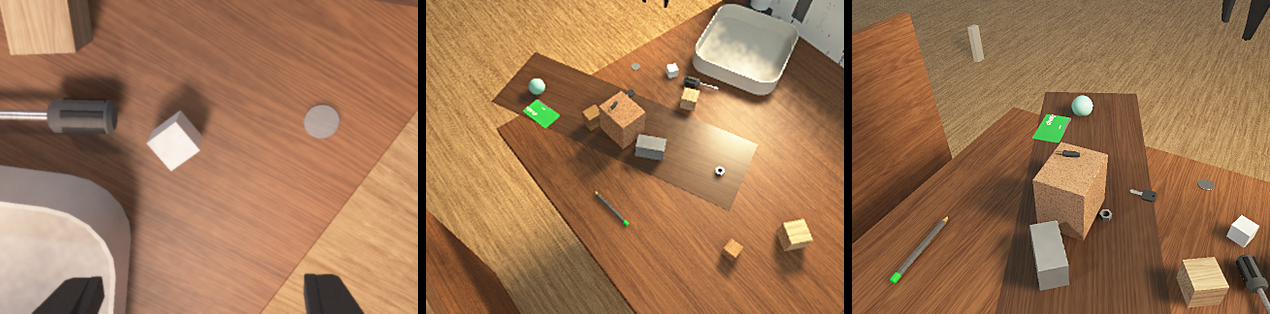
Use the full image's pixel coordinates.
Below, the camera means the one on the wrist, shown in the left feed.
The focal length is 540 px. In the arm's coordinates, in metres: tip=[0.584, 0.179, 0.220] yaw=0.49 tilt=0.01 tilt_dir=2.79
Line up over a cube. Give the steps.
Cube: pixel (175, 140)
Going straight down, the gripper lands at: (238, 36)
Gap right in the picture ≈ -0.043 m
Gap up in the picture ≈ -0.066 m
Picture right, in the arm's axes = (cos(yaw), sin(yaw)) = (cos(0.49), sin(0.49)) = (0.882, 0.471)
Picture up, in the arm's axes = (-sin(yaw), cos(yaw)) = (-0.471, 0.882)
Move = gap right × picture right + gap up × picture up = -0.043 × (0.882, 0.471) + (-0.066) × (-0.471, 0.882) = (-0.007, -0.078) m
New position = tip + move = (0.584, 0.179) + (-0.007, -0.078) = (0.577, 0.101) m
Length of the move = √((-0.007)² + (-0.078)²) = 0.078 m
Lined up to begin with (within 0.02 m)? 0.078 ≥ 0.02, so no
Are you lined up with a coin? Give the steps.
Coin: pixel (321, 120)
Going straight down, the gripper lands at: (238, 36)
Gap right in the picture ≈ 0.059 m
Gap up in the picture ≈ -0.060 m
Picture right, in the arm's axes = (cos(yaw), sin(yaw)) = (cos(0.49), sin(0.49)) = (0.882, 0.471)
Picture up, in the arm's axes = (-sin(yaw), cos(yaw)) = (-0.471, 0.882)
Move = gap right × picture right + gap up × picture up = 0.059 × (0.882, 0.471) + (-0.060) × (-0.471, 0.882) = (0.080, -0.025) m
New position = tip + move = (0.584, 0.179) + (0.080, -0.025) = (0.664, 0.154) m
Length of the move = √(0.080² + (-0.025)²) = 0.084 m
Lined up (within 0.02 m)? 0.084 ≥ 0.02, so no
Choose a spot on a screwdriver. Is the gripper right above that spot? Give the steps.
Screwdriver: pixel (68, 115)
Going straight down, the gripper lands at: (238, 36)
Gap right in the picture ≈ -0.113 m
Gap up in the picture ≈ -0.048 m
Picture right, in the arm's axes = (cos(yaw), sin(yaw)) = (cos(0.49), sin(0.49)) = (0.882, 0.471)
Picture up, in the arm's axes = (-sin(yaw), cos(yaw)) = (-0.471, 0.882)
Move = gap right × picture right + gap up × picture up = -0.113 × (0.882, 0.471) + (-0.048) × (-0.471, 0.882) = (-0.077, -0.096) m
New position = tip + move = (0.584, 0.179) + (-0.077, -0.096) = (0.507, 0.083) m
Length of the move = √((-0.077)² + (-0.096)²) = 0.123 m
Lined up (within 0.02 m)? 0.123 ≥ 0.02, so no
